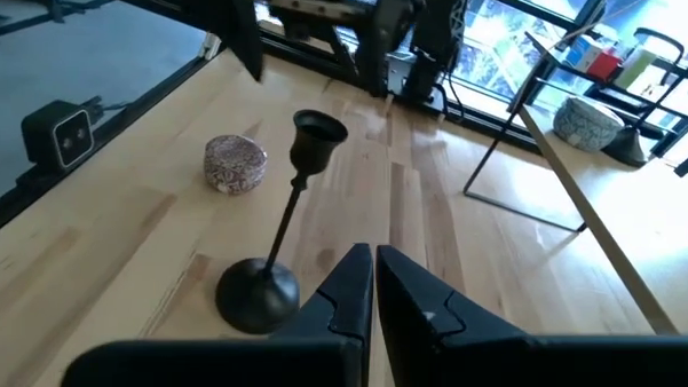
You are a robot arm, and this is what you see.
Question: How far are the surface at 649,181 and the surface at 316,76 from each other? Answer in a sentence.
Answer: distance from the surface at 649,181 to the surface at 316,76 is roughly 53.1 cm

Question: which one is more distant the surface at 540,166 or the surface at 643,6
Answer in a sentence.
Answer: Comparing the surface at 643,6 and the surface at 540,166, the more distant object is the surface at 643,6.

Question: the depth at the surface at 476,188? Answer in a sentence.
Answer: Along the camera's viewing axis, the surface at 476,188 is 57.8 cm out.

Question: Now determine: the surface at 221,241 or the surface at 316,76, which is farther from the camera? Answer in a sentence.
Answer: Comparing the surface at 221,241 with the surface at 316,76, the object at greater depth is the surface at 316,76.

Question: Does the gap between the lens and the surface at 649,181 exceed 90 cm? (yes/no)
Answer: no

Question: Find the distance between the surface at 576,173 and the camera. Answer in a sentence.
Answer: From where the picture was taken, the surface at 576,173 is about 35.5 cm away.

